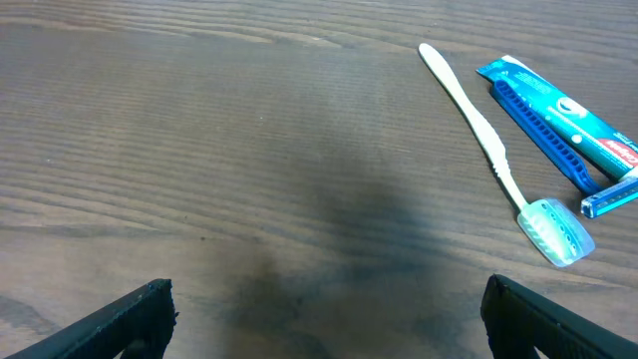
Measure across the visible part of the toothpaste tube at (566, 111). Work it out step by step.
Real size ≈ 2.3 cm
Edge pixels: (553, 128), (575, 101)
Apparent size = √((575 − 553)² + (128 − 101)²) = 35 px
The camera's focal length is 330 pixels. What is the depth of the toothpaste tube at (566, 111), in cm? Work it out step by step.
Distance = focal length × real size / apparent size = 330 × 2.3 / 35 = 21.7 cm
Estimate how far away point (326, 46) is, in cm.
27.8
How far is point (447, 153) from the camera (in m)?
0.22
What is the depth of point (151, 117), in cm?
24.3
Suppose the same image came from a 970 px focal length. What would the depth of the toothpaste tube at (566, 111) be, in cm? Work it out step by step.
Distance = focal length × real size / apparent size = 970 × 2.3 / 35 = 63.7 cm
